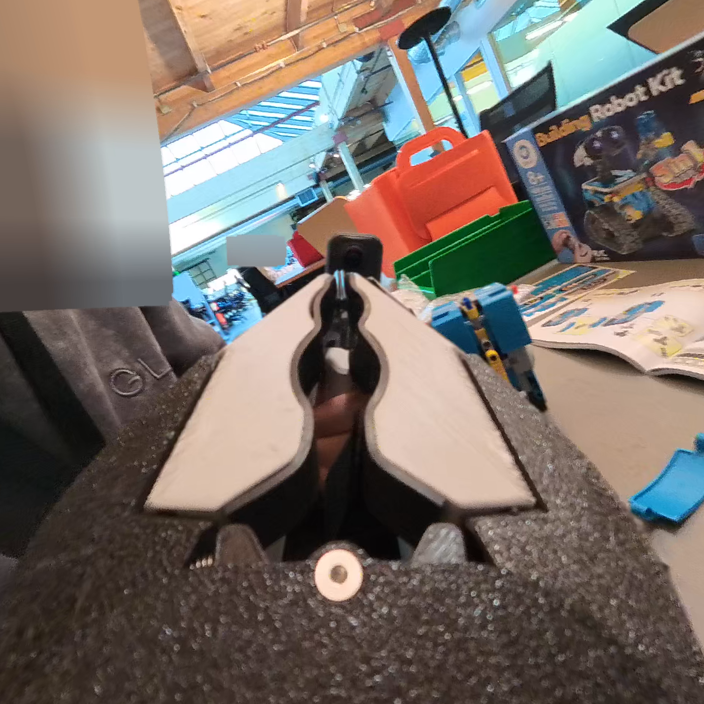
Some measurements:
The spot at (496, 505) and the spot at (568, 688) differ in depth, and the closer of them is the spot at (568, 688).
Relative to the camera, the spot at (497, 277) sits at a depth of 0.697 m.
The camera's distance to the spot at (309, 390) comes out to 0.107 m.
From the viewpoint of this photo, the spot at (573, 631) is 0.050 m away.
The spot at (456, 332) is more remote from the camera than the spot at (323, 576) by 0.256 m.
